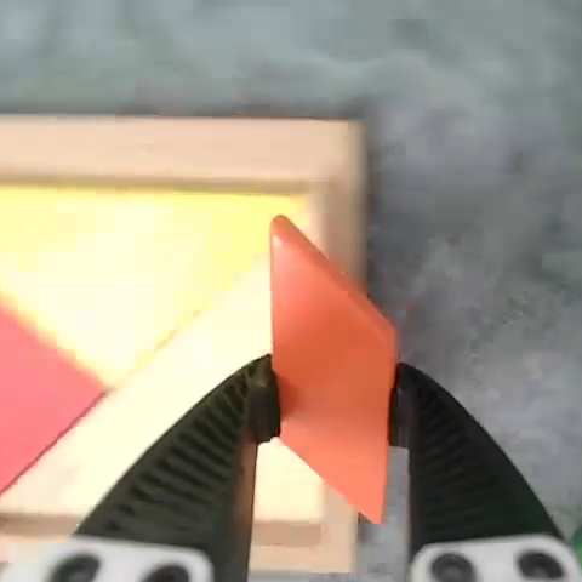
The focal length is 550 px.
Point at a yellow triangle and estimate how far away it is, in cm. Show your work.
Location: (109, 267)
Endpoints: (128, 374), (132, 191)
Span in pixels = √((132 − 128)² + (374 − 191)²) = 183 px
Actual span ≈ 4.8 cm
Distance = focal length × actual span ÷ span in pixels = 550 × 4.8 ÷ 183 = 14.4 cm
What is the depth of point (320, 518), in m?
0.159
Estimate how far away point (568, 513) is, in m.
0.161
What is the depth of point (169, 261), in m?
0.137
